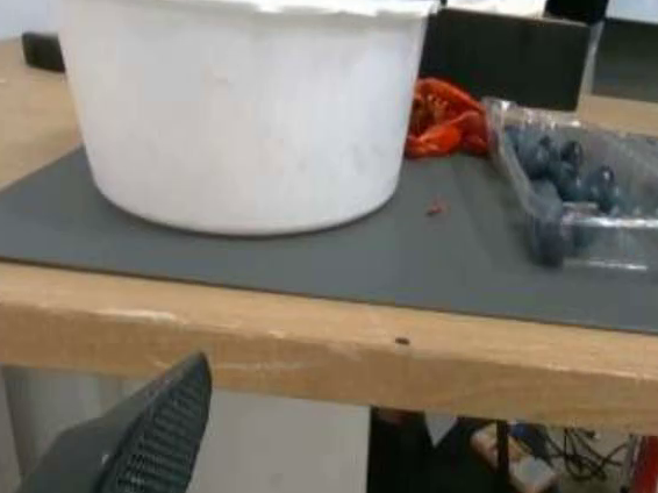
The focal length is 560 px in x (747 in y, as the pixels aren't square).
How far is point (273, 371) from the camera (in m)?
0.23
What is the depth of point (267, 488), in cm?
109.5
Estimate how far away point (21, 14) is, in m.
0.84
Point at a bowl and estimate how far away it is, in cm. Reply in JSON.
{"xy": [233, 93], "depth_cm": 25.5}
